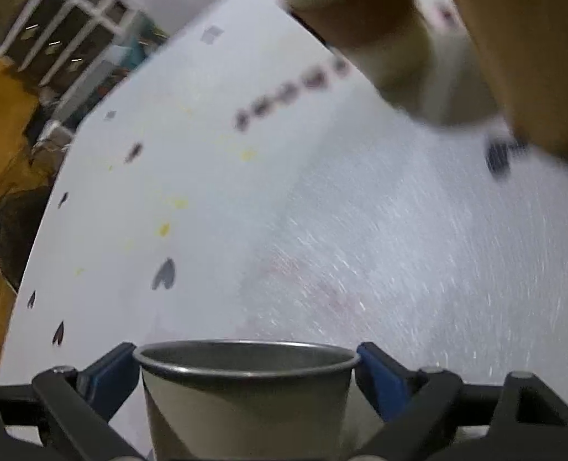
Input: Say the depth of the metal cup seen at 246,395. (Unit: cm)
Output: Around 9.5 cm
